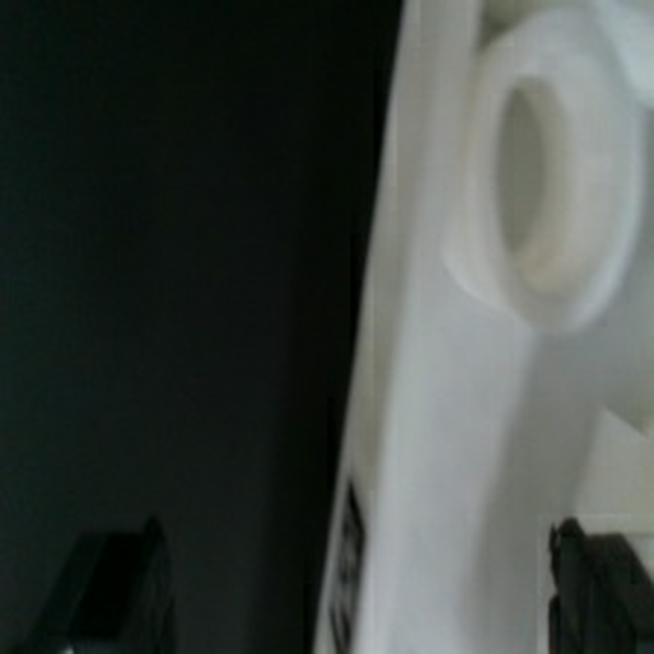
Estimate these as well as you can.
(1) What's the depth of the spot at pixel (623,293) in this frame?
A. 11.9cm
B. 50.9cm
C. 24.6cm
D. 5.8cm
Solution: A
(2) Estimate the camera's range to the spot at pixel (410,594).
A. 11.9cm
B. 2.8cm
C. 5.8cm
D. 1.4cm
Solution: A
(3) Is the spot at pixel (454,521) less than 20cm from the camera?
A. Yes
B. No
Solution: A
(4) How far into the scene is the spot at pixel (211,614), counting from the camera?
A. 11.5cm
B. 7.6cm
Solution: A
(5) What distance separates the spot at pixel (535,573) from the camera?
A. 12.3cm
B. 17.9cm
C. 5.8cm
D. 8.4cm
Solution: A
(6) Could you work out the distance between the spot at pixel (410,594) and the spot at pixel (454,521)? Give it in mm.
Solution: 15mm.
